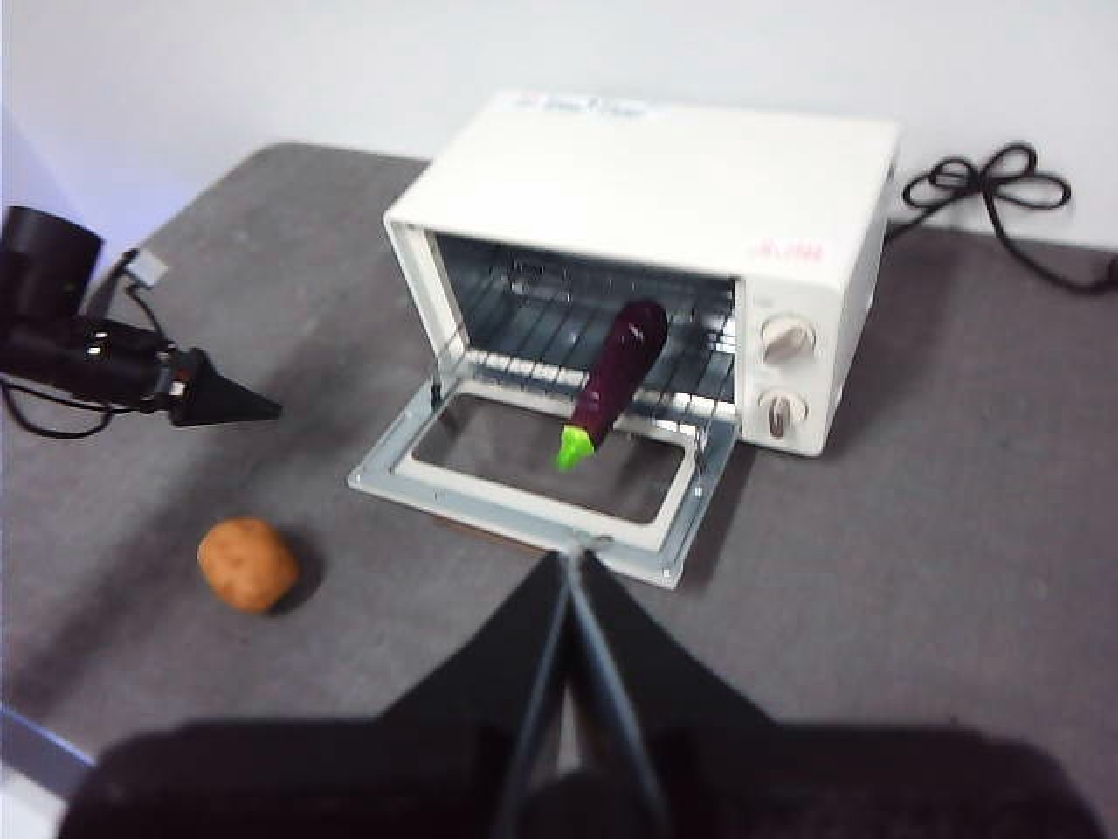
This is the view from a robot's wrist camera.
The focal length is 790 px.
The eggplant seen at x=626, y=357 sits 60.6 cm from the camera.
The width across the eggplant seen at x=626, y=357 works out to 3.7 cm.
